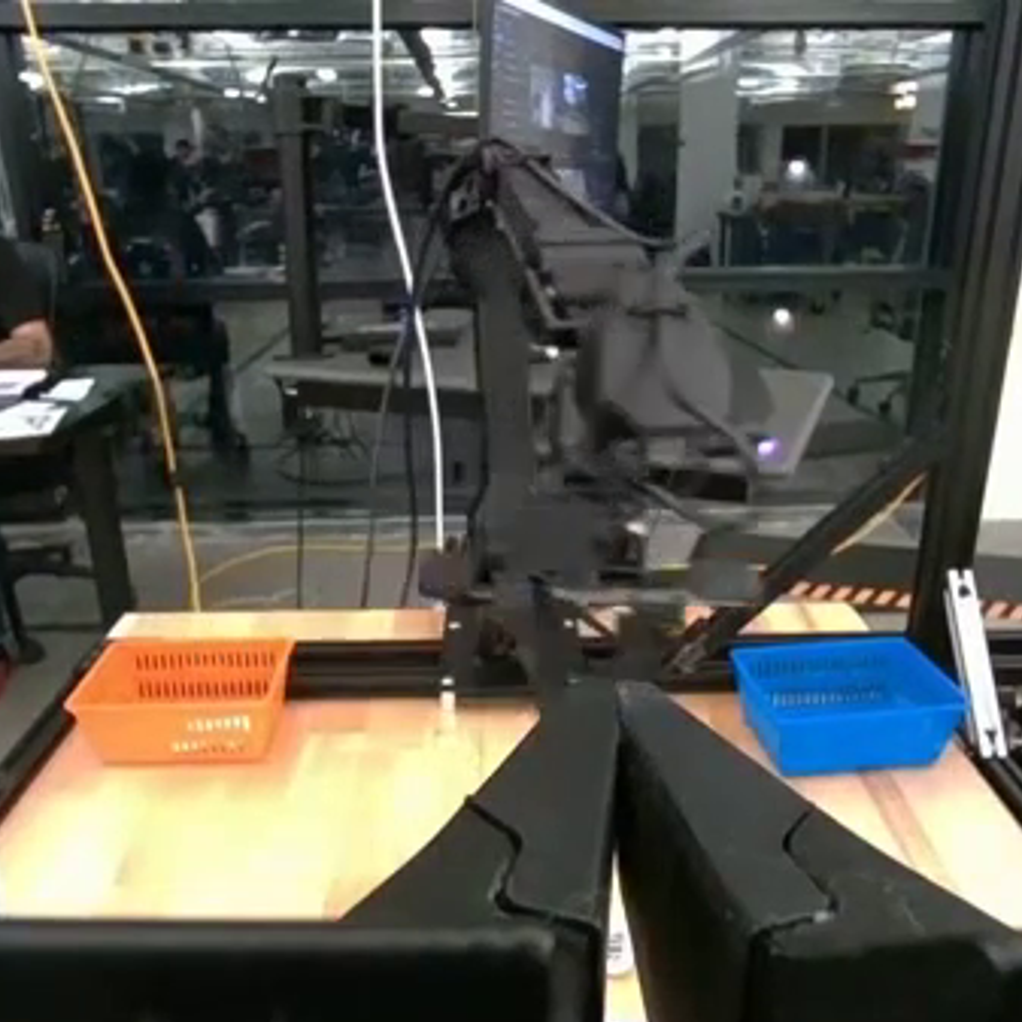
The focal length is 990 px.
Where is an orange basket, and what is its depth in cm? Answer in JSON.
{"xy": [189, 714], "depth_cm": 73.1}
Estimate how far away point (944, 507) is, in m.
0.756
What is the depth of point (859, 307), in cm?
345.7
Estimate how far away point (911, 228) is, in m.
3.369
